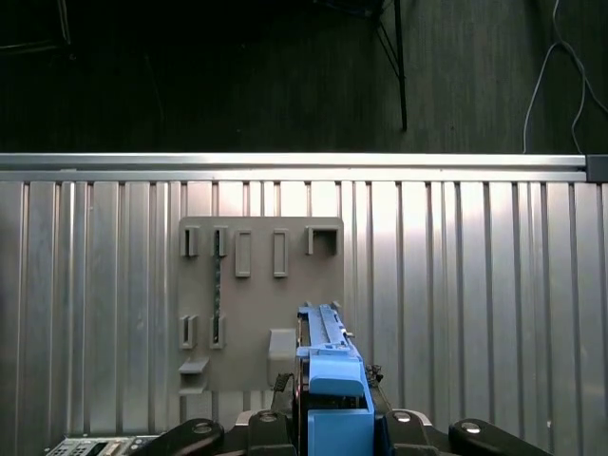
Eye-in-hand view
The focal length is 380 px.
Q1. Tell me how far into the scene the surface at (460, 181) sits, measured from the camera. Answer in mm. Number only.
A1. 498

Q2. Which object lies further away from the lens, the grey holder plate @ (261, 295) or the surface at (504, 142)?
A2. surface at (504, 142)

Q3. Which is nearer to the camera, would you say: the surface at (134, 231) or the surface at (321, 148)?
A3. surface at (134, 231)

